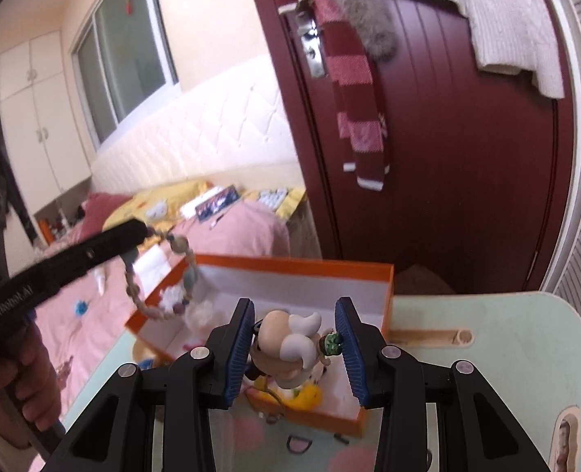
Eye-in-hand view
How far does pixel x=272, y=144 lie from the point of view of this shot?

72.9cm, roughly.

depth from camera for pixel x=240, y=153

Looks like 80.2cm.

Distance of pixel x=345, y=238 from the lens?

I'd say 80.4cm.

